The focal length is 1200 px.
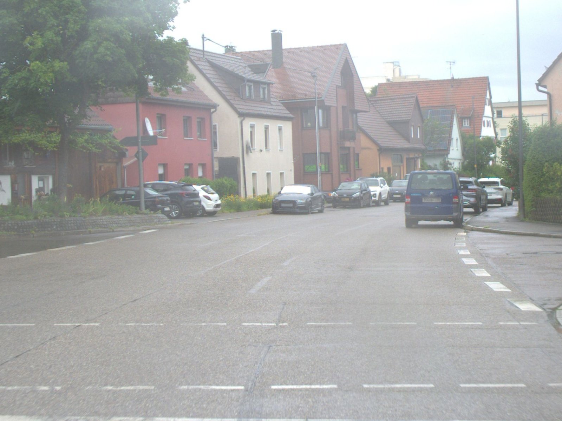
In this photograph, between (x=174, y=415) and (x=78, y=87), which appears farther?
(x=78, y=87)

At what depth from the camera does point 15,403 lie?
8.52 m

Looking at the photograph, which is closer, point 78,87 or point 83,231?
point 83,231

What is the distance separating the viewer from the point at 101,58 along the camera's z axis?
37068 mm

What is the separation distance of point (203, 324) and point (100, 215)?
25876 millimetres

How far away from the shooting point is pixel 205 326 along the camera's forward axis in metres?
13.3

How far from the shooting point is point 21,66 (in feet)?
128

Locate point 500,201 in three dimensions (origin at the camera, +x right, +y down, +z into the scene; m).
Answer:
(11.85, -0.50, 64.93)

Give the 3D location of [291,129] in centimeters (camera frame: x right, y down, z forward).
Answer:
(63, -492, 7360)

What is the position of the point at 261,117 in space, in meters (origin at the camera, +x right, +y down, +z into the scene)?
(-1.10, -5.25, 68.58)

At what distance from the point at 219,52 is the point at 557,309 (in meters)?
57.2

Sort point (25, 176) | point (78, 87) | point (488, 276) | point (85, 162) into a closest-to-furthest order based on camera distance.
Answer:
point (488, 276), point (78, 87), point (25, 176), point (85, 162)

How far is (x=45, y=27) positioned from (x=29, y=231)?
23.7 ft

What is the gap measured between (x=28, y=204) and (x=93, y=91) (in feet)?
14.6

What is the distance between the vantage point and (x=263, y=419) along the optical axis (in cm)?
806

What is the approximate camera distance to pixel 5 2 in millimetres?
37497

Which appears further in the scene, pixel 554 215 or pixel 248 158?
pixel 248 158

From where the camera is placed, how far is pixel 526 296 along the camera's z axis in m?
17.2

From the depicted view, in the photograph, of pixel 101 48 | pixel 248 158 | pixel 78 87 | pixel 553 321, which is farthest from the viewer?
pixel 248 158

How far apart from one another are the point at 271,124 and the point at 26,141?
27240 millimetres

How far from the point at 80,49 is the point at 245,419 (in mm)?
34649

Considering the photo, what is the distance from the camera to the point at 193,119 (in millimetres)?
60092

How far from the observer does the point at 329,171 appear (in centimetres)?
7223
